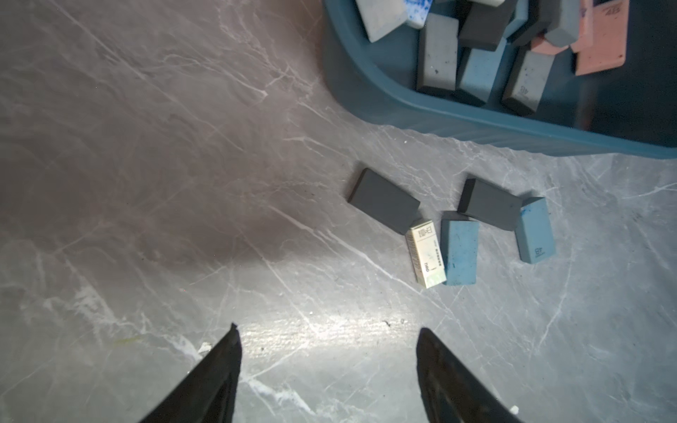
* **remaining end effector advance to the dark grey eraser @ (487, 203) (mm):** 94
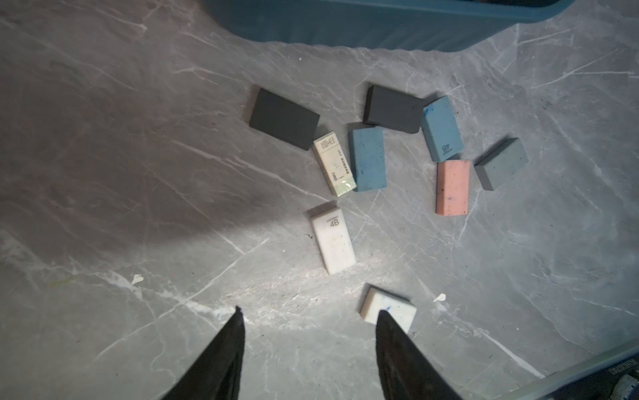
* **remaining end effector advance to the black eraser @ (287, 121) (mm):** 97
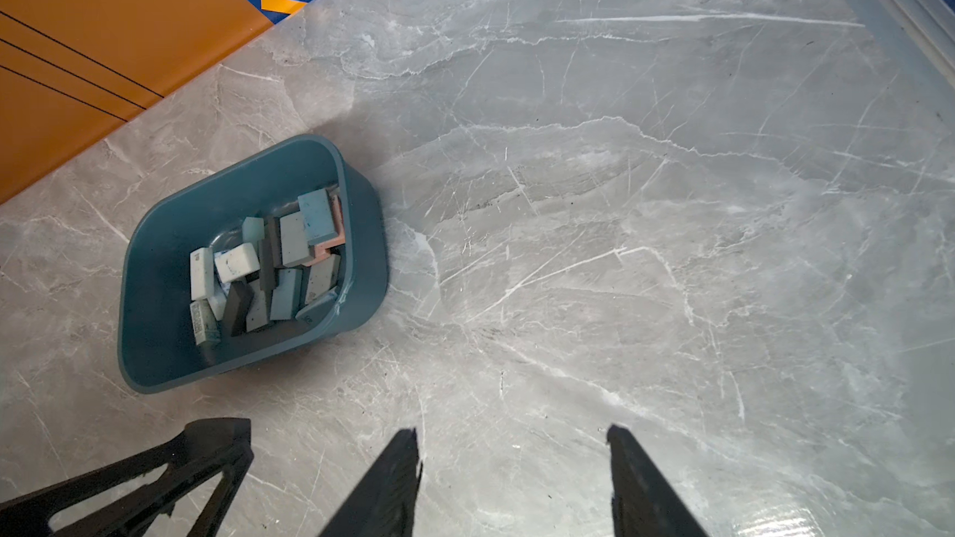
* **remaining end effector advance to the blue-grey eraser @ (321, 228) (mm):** 230
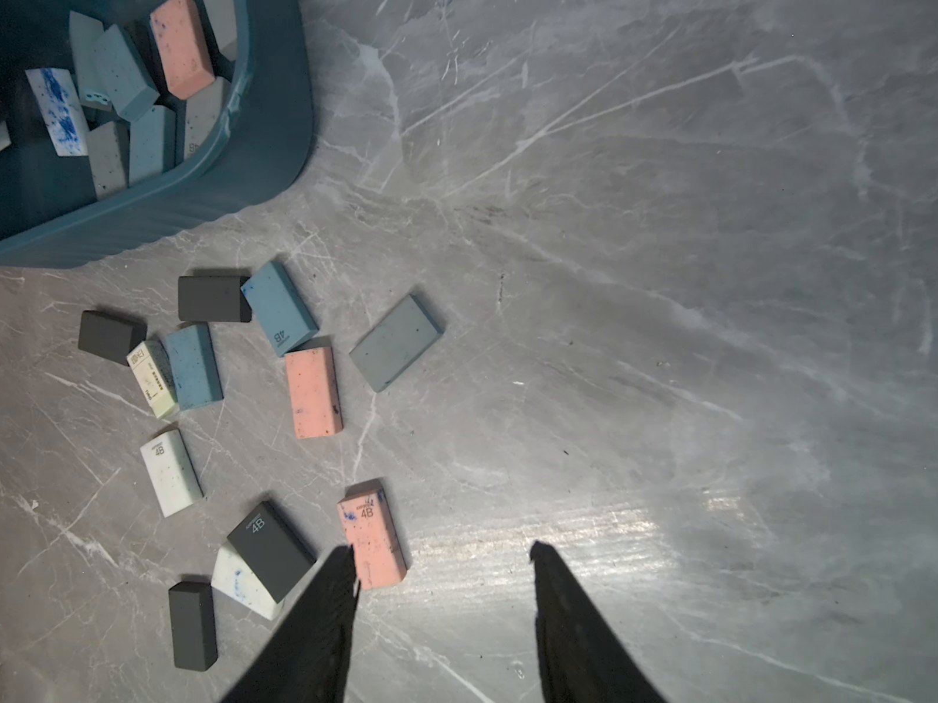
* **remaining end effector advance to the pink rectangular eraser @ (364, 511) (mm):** 85
